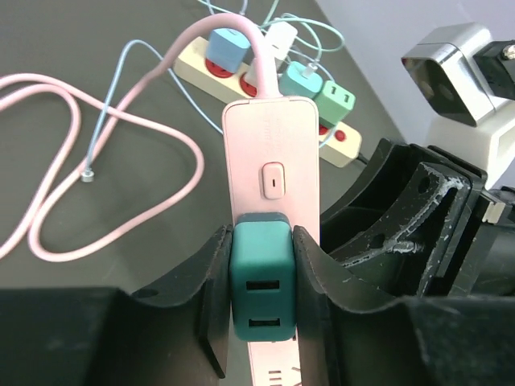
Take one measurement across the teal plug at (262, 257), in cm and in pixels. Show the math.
Real size ≈ 5.6 cm
Opposite edges: (262, 213), (262, 341)
Size in pixels = 341 − 213 = 128 px
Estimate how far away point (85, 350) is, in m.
0.037
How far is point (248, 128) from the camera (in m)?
0.142
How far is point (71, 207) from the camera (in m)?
0.288
